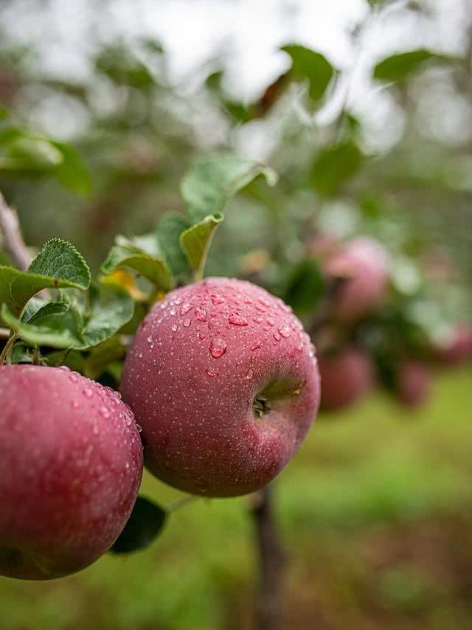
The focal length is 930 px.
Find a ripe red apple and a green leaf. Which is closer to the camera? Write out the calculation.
Ripe red apple: pixel (220, 387), depth: about 31.7 cm
Green leaf: pixel (219, 182), depth: about 38.4 cm
Compare the depths: 31.7 < 38.4
Answer: ripe red apple
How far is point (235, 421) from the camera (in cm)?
32.0
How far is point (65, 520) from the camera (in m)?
0.29
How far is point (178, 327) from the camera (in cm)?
32.8
